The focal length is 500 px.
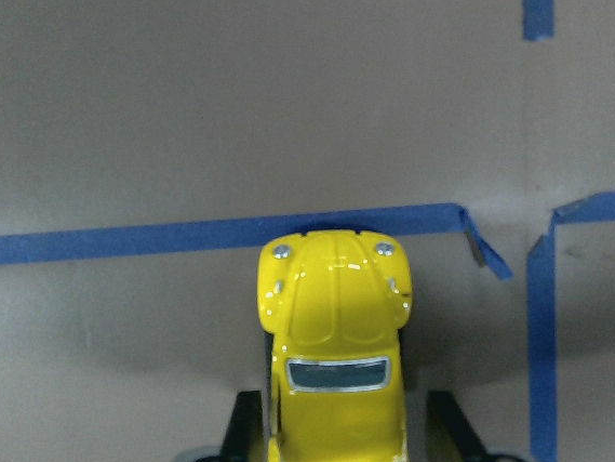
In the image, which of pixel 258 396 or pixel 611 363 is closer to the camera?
pixel 258 396

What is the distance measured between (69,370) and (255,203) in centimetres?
9.1

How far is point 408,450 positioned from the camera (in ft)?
0.497

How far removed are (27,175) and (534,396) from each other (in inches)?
7.77

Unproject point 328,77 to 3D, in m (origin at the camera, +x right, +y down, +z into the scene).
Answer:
(0.007, -0.052, 0.168)

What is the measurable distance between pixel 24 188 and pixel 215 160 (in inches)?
2.64

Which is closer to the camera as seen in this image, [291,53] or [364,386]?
[364,386]

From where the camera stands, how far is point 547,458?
186 millimetres

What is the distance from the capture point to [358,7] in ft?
0.543

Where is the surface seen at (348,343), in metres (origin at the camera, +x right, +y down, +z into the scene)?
(0.012, 0.033, 0.147)

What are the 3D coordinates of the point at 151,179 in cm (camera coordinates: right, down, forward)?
(-5.4, -1.8, 17.3)

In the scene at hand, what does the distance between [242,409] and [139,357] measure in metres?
0.053

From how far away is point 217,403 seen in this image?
0.184 metres

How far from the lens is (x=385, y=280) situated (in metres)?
0.153

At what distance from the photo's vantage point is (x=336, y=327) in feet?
0.483

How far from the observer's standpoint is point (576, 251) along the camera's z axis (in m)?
0.176

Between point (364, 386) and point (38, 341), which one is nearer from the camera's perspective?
point (364, 386)

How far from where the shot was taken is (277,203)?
17.4cm

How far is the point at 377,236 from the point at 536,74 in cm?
7.8

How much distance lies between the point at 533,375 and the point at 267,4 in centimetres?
16.1

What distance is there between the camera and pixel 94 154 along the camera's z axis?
0.565ft
